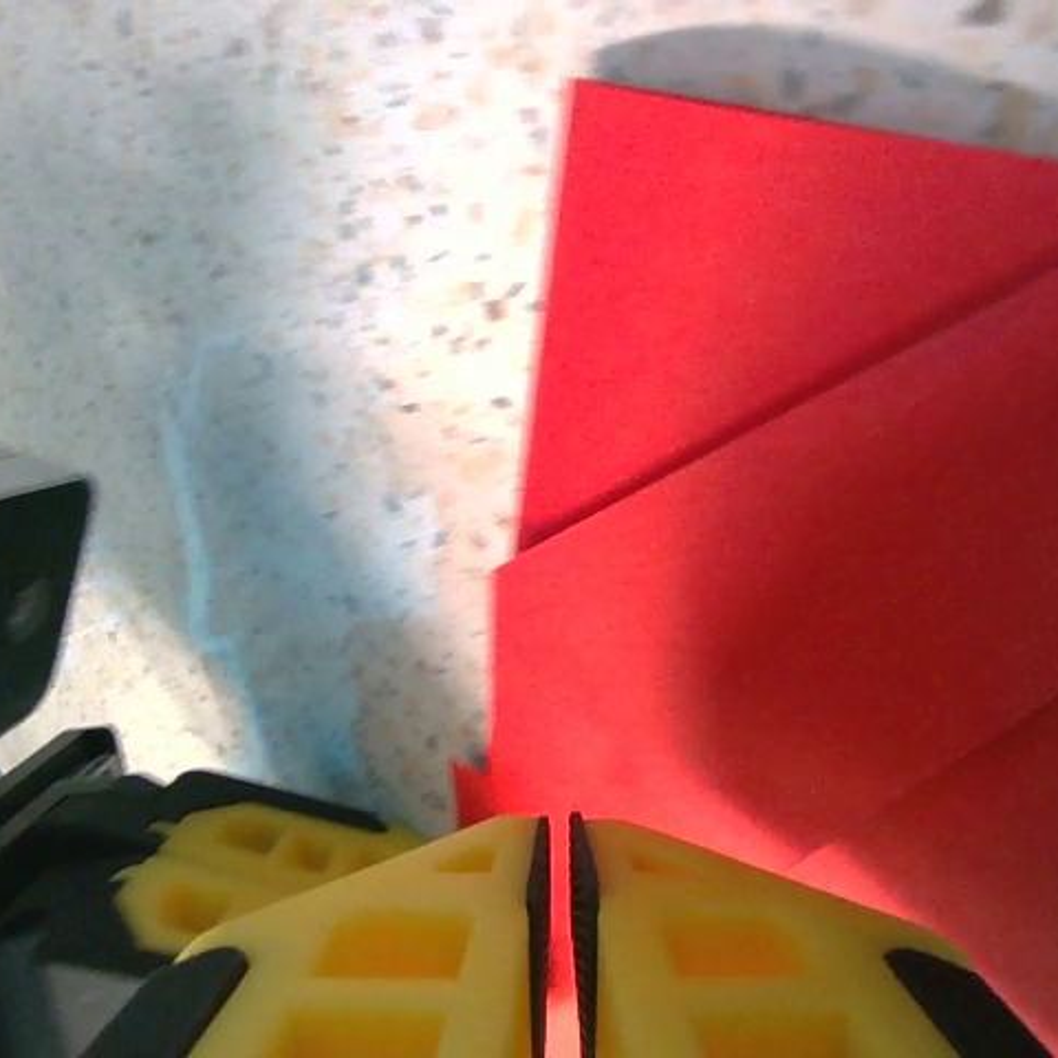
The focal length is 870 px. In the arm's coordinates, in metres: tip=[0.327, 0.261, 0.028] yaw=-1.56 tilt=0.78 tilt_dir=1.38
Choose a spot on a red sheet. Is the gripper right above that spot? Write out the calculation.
Red sheet: at (748, 254)
Spot straight below the gripper: (668, 783)
Offset right in the picture ≈ 0.007 m
Offset up in the picture ≈ 0.061 m
Picture right, in the arm's axes = (cos(yaw), sin(yaw)) = (cos(-1.56), sin(-1.56)) = (0.011, -1.000)
Picture up, in the arm's axes = (-sin(yaw), cos(yaw)) = (1.000, 0.011)
Move = offset right × picture right + offset up × picture up = 0.007 × (0.011, -1.000) + 0.061 × (1.000, 0.011) = (0.061, -0.006) m
Target = tip + move = (0.327, 0.261) + (0.061, -0.006) = (0.388, 0.255) m
Distance to move = √(0.061² + (-0.006)²) = 0.061 m
Lined up (within 0.02 m)? 0.061 ≥ 0.02, so no
